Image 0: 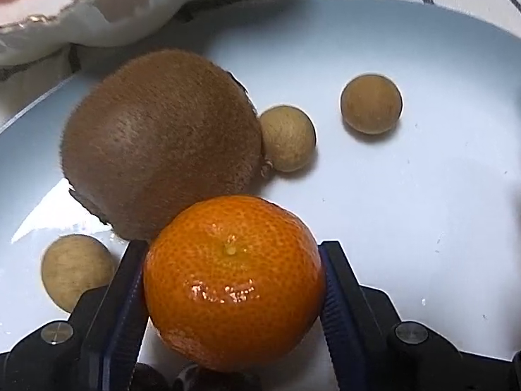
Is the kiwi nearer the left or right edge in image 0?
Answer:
Left.
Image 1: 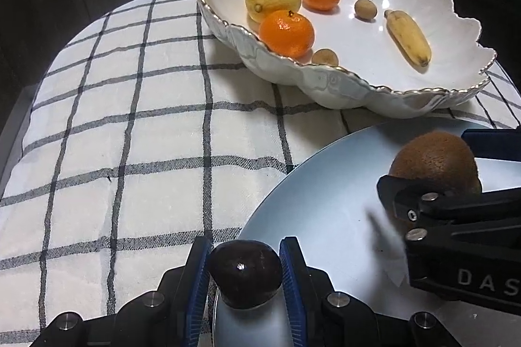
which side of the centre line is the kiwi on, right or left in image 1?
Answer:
Right.
